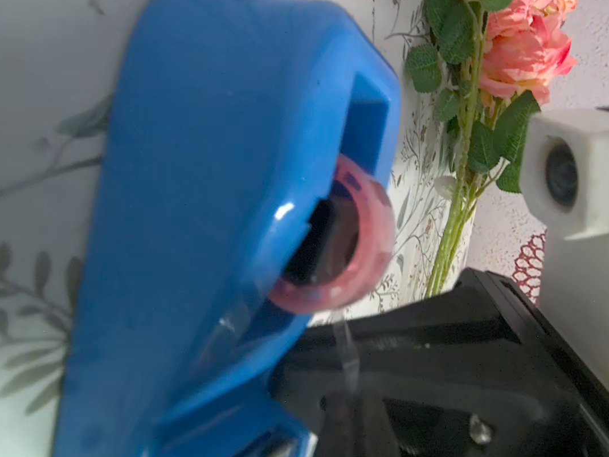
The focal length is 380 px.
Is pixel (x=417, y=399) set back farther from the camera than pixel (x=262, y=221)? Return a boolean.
True
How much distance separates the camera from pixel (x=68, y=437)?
Around 3.8 inches
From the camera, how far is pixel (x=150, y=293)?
Around 3.4 inches
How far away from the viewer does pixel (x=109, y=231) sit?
Around 3.5 inches
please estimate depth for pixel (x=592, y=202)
Around 3.6 inches
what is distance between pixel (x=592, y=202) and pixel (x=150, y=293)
Around 4.3 inches
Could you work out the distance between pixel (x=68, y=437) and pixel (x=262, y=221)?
Around 2.6 inches
